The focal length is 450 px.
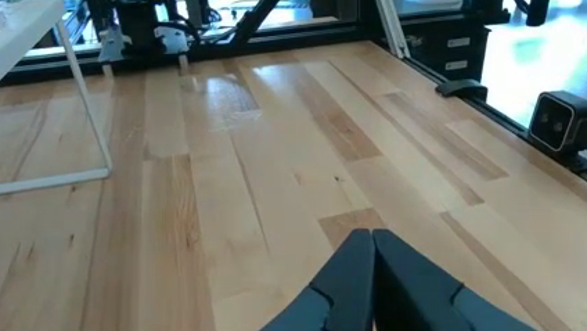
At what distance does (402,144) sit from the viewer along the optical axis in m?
0.454

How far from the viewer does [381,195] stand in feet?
1.241

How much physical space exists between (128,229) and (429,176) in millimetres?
260

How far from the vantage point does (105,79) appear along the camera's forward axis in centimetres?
68.6

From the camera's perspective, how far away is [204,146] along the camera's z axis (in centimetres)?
48.1

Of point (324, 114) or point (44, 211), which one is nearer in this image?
point (44, 211)

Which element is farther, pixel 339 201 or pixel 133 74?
pixel 133 74

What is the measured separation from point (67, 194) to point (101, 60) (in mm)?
333

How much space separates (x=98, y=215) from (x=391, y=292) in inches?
13.97

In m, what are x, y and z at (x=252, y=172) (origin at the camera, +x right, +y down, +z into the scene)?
(-0.037, 0.007, 0.429)

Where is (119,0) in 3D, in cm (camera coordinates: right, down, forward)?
(-24.9, -23.8, 67.4)

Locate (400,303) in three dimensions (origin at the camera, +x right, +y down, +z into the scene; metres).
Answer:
(0.018, 0.024, 0.075)

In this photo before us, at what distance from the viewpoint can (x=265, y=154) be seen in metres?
0.457

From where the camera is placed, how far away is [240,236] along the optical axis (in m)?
0.348

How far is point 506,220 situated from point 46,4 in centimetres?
37.5

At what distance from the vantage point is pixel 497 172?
1.300 ft

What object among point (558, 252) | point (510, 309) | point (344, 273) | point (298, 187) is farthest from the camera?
point (298, 187)

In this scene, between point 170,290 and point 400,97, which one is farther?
point 400,97

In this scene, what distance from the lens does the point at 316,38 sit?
774 mm

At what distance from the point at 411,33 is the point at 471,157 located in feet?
1.495

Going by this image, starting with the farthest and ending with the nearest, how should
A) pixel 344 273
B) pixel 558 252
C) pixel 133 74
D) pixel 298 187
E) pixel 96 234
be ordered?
pixel 133 74, pixel 298 187, pixel 96 234, pixel 558 252, pixel 344 273

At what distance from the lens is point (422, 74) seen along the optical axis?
62.8cm

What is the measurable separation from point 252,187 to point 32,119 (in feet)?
1.100
